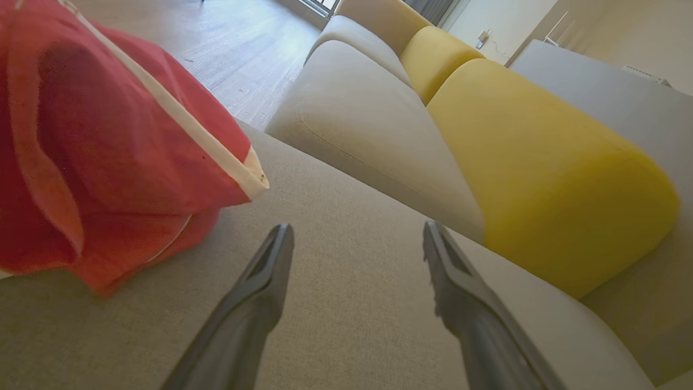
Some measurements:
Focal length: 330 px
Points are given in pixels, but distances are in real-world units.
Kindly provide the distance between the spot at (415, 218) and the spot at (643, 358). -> 71.0 centimetres
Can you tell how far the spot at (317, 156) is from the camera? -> Maybe 68.6 centimetres.
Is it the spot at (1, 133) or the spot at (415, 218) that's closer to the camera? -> Pretty sure it's the spot at (1, 133).
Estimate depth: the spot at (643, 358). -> About 70.2 centimetres from the camera.
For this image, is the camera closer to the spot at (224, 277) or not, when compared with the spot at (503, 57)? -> Yes.
